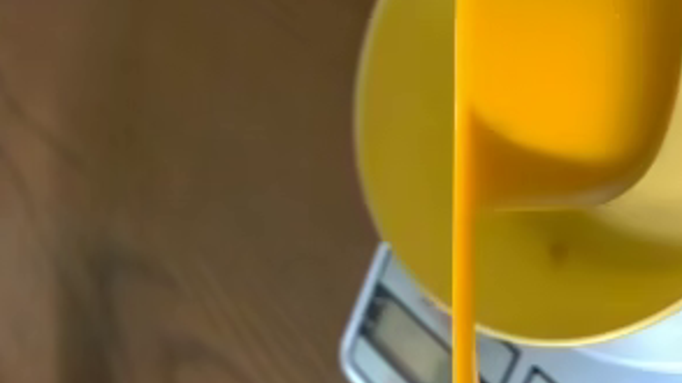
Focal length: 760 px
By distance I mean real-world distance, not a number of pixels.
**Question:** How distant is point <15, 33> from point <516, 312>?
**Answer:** Just about 55.6 cm.

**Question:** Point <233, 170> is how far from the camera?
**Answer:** It's 39.4 cm away.

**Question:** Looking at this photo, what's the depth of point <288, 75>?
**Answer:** It's about 36.9 cm away.

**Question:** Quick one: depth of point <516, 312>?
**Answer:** 17.1 cm or so.

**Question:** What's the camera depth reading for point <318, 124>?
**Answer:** Roughly 34.9 cm.

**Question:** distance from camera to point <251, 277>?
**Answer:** Its depth is about 37.3 cm.

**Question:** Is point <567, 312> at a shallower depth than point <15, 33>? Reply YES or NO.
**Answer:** YES

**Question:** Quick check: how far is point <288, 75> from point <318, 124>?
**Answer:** I'd say 3.5 cm.

